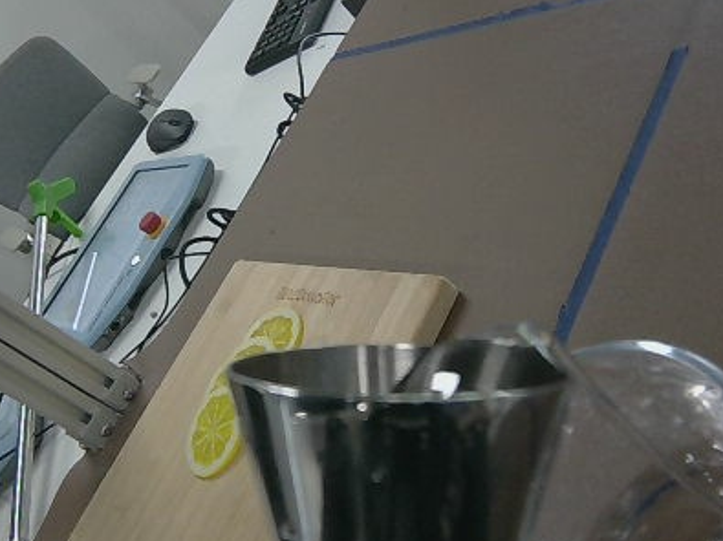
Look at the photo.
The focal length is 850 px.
distance camera the spot at pixel (132,236)
A rough figure will do. Answer: Around 112 cm
From where this photo was taken, how far away is the spot at pixel (308,229)? A rough figure will do. Answer: Around 68 cm
distance camera the spot at pixel (50,68)
A rough figure will do. Answer: Around 218 cm
is the spot at pixel (258,534) more distant from the lens than the spot at pixel (346,234) Answer: No
What is the distance between the camera and the spot at pixel (561,315)? A rough figure will do. Answer: Around 46 cm
Check: the spot at pixel (425,39) nearer than 140 cm to camera? Answer: Yes
Not the pixel distance, the real one: how far is the spot at pixel (425,39) from the spot at pixel (132,236)? A rough figure will do. Answer: Around 54 cm
